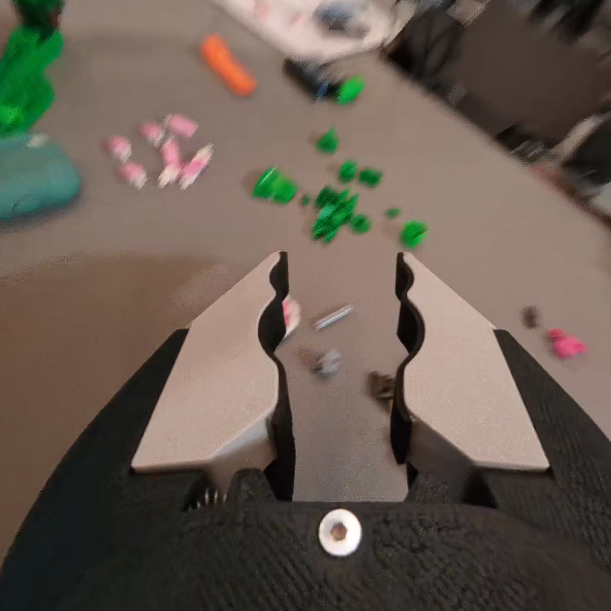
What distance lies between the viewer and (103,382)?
0.18m

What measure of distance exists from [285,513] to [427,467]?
3.2cm

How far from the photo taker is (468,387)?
7.4 cm

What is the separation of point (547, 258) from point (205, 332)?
272mm

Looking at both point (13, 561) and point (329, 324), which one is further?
point (329, 324)

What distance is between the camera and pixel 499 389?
0.240 feet

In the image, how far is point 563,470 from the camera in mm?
58

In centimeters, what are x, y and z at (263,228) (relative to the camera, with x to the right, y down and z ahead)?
(-2.6, -5.2, 23.8)

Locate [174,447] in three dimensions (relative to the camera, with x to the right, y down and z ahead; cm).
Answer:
(-2.4, 2.6, 7.0)

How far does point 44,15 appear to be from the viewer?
278mm

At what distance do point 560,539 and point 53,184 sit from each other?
260 mm

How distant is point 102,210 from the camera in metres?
0.23

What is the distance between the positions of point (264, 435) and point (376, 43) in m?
0.46

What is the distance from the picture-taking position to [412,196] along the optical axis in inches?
10.71

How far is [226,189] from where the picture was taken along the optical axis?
25.1cm

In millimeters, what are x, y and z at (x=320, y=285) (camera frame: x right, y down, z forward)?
(11, -13, 221)

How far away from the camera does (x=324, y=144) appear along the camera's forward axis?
11.09 inches

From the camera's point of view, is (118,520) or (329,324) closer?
(118,520)

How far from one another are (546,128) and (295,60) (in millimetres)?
280

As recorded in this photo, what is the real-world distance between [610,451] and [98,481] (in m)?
0.09
